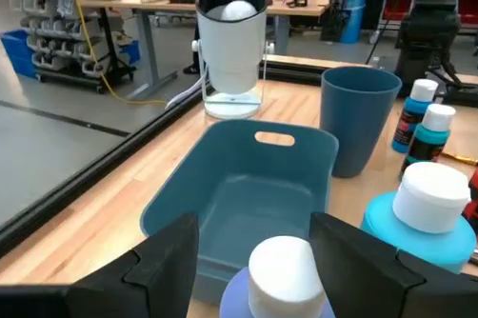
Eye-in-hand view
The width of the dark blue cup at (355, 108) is 6.9 centimeters.
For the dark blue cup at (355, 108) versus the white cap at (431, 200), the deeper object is the dark blue cup.
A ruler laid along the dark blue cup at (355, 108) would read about 13.1 centimeters.
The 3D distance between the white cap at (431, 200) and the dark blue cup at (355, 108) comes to 21.4 centimeters.
